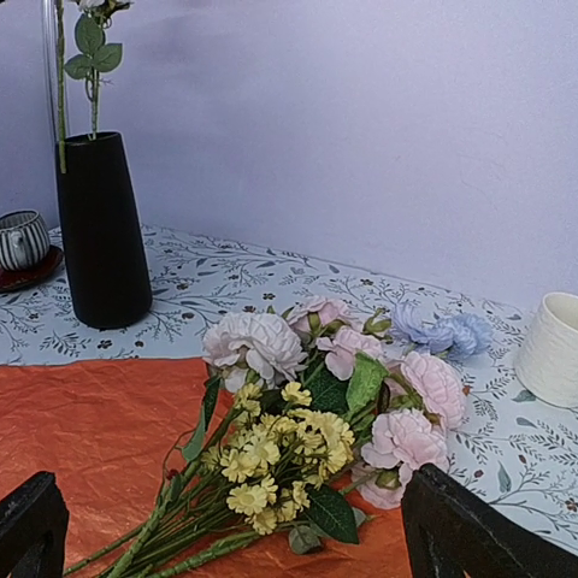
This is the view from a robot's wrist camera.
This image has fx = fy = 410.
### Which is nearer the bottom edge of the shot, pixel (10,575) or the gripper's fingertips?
pixel (10,575)

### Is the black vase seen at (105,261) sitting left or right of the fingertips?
left

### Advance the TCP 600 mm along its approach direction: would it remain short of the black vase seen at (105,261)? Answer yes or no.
no

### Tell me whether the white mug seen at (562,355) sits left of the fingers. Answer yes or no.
no

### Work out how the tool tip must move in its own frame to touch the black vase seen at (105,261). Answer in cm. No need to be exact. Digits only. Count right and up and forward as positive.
(-13, -7, 33)

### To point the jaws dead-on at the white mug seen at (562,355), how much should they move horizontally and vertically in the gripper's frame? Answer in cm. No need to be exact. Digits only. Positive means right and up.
(31, -10)

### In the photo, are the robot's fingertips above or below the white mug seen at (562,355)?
below

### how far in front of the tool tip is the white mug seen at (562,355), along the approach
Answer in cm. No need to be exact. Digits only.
17

